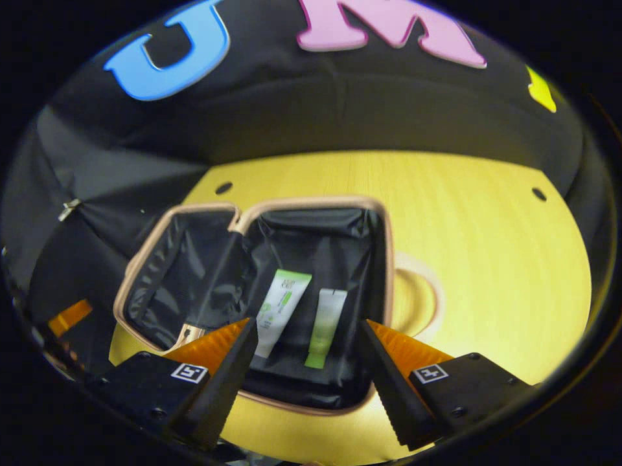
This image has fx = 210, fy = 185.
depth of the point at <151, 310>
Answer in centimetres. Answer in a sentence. It's 25.6 centimeters away.
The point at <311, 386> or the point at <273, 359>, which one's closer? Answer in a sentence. The point at <311, 386> is nearer the lens.
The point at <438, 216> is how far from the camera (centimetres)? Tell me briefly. Around 33.5 centimeters.
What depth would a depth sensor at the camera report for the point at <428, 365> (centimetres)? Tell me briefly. Close to 7.2 centimeters.
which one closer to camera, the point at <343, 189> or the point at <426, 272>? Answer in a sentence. Pretty sure it's the point at <426, 272>.
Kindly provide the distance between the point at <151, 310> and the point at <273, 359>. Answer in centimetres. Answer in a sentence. It comes to 23.2 centimeters.
